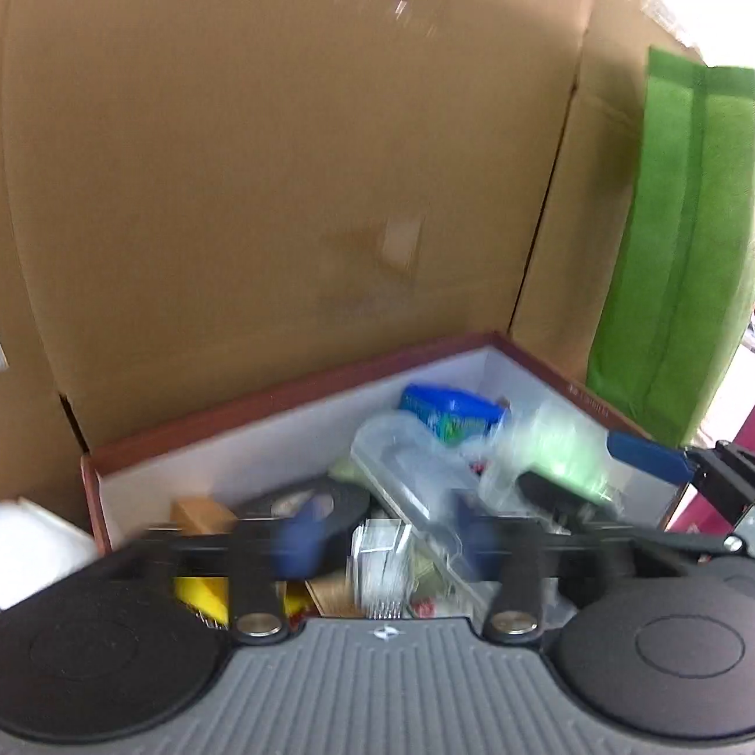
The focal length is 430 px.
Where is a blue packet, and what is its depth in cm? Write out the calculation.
Location: (452, 410)
Edge pixels: (401, 396), (490, 431)
Apparent size = sqrt((490 - 401)^2 + (431 - 396)^2) = 96 px
True size ≈ 5.9 cm
Distance = focal length * true size / apparent size = 430 * 5.9 / 96 = 26.4 cm
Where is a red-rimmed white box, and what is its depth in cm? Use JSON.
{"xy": [287, 390], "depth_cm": 22.7}
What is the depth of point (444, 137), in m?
0.199
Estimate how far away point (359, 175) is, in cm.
18.7
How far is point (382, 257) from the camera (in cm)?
22.7
